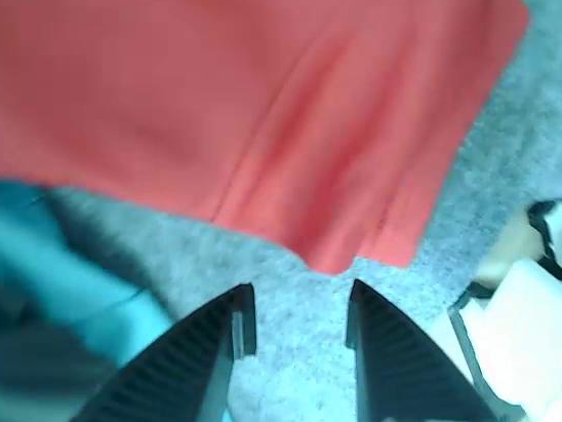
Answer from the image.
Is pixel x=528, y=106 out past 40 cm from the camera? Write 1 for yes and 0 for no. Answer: 0
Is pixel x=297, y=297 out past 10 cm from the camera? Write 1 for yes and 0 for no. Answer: 1
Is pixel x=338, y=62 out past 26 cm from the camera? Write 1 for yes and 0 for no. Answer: 0
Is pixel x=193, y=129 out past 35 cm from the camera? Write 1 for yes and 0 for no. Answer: 0
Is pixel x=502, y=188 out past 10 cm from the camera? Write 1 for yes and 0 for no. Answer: 1
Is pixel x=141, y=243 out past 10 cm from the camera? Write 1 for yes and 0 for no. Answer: 1
